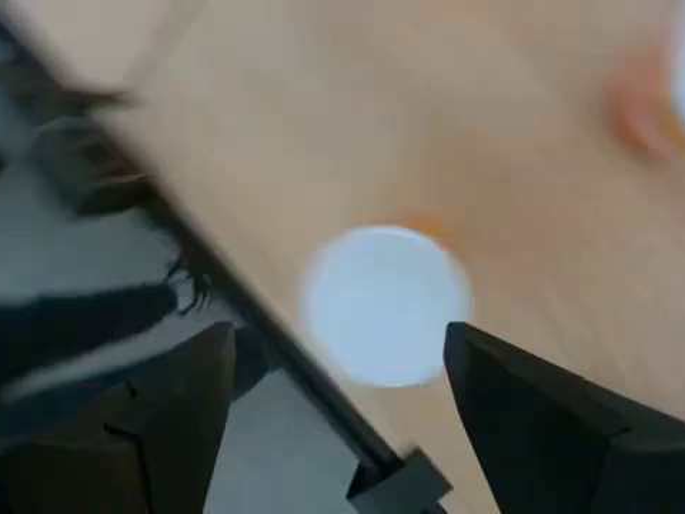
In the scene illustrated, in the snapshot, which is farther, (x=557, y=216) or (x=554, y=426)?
(x=557, y=216)

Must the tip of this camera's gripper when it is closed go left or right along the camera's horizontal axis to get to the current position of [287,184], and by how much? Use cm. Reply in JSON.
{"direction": "left", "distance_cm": 2.4}

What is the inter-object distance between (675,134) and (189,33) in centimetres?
18.4

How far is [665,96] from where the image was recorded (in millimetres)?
156

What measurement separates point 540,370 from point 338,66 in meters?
0.140

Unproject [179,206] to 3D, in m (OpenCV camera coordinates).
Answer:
(-0.093, -0.029, 0.255)

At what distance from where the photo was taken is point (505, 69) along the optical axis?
166mm

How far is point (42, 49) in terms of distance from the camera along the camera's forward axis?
260mm

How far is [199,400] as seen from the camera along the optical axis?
0.251ft

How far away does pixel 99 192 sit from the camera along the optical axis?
221mm

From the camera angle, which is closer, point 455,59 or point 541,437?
point 541,437

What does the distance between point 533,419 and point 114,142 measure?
25.0 cm

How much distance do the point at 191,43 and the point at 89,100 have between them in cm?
5.0

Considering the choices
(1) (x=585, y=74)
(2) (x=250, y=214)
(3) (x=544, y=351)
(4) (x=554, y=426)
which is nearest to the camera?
(4) (x=554, y=426)

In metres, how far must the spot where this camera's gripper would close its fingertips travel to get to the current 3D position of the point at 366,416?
0.149

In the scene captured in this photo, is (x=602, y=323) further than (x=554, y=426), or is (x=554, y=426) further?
(x=602, y=323)

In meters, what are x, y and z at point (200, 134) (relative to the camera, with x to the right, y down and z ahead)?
(-0.063, -0.054, 0.201)

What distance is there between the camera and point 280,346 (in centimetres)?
25.8

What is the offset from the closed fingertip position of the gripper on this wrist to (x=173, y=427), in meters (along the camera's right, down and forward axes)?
(-0.026, 0.006, -0.043)

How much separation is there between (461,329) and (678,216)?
0.350ft

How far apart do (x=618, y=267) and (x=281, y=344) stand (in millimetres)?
163

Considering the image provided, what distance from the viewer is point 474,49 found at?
0.548ft

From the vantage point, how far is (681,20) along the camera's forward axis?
0.496ft

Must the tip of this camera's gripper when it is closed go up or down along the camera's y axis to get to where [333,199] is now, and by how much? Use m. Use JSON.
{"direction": "up", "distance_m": 0.043}

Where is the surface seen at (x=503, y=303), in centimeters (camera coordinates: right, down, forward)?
(6.0, 1.8, 18.2)

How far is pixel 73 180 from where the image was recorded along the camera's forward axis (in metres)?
0.213

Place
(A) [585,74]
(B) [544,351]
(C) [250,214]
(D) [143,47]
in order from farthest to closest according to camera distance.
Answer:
(D) [143,47] > (C) [250,214] > (B) [544,351] > (A) [585,74]
